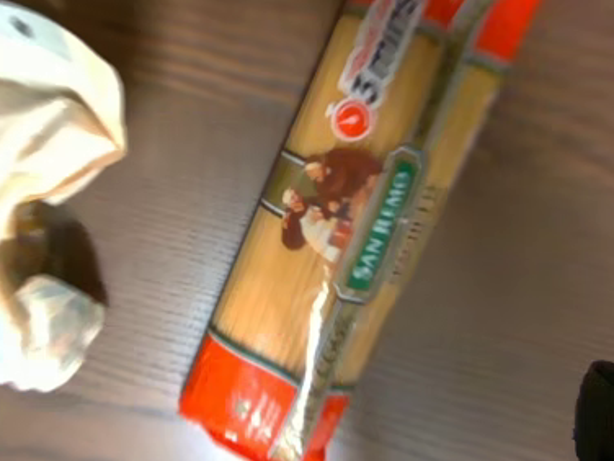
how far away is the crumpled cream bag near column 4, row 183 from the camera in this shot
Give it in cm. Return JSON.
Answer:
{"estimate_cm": 24.1}
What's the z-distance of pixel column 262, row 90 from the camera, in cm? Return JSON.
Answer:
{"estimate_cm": 28.4}
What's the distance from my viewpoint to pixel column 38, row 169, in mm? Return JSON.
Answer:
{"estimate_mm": 243}
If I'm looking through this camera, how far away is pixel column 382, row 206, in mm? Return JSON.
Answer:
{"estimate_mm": 261}
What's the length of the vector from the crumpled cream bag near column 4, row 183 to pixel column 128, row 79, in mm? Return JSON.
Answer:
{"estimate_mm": 86}
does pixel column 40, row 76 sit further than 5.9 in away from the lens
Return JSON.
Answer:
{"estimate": true}
